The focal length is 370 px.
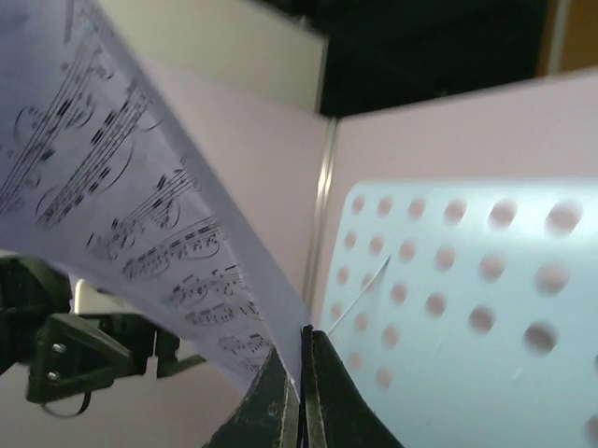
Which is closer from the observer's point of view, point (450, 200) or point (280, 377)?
point (280, 377)

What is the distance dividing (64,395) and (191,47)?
0.732 metres

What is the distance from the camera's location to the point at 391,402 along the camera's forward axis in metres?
0.328

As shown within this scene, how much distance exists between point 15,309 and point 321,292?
714 millimetres

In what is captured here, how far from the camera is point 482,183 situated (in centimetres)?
30.0

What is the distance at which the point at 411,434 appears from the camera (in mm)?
311

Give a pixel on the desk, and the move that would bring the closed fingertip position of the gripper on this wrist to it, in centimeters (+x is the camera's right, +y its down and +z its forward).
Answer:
[467,299], offset (13.5, 2.7, 20.0)

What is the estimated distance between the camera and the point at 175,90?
739 mm

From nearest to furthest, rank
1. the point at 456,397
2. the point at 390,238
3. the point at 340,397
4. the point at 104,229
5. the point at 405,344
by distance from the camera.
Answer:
the point at 340,397
the point at 104,229
the point at 456,397
the point at 405,344
the point at 390,238

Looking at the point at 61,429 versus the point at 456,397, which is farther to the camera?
the point at 61,429

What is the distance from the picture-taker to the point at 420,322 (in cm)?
32.2

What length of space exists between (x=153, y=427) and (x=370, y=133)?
2.703ft

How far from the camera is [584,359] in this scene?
0.761ft

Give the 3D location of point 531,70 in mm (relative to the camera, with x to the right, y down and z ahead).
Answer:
(1142, -768, 1790)

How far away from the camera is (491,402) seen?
0.886 ft

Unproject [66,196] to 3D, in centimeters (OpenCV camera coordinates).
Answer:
(-8.2, -1.0, 12.8)

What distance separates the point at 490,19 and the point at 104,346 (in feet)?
7.740

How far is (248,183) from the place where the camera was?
862mm
